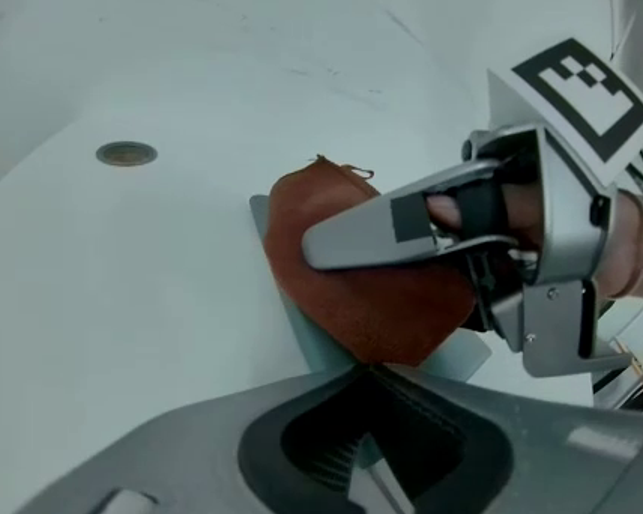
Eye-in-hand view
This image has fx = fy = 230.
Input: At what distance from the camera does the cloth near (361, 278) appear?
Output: 126 millimeters.
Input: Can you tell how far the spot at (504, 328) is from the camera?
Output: 92 millimeters.
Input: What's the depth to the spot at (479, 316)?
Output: 119 millimeters.
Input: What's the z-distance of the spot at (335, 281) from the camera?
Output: 132 millimeters.
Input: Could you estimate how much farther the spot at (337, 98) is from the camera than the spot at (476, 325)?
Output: 226 millimeters.
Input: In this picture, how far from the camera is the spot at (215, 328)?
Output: 121 millimeters.
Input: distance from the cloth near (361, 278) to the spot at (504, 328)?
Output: 84 millimeters.
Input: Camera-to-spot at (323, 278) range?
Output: 135 millimeters.
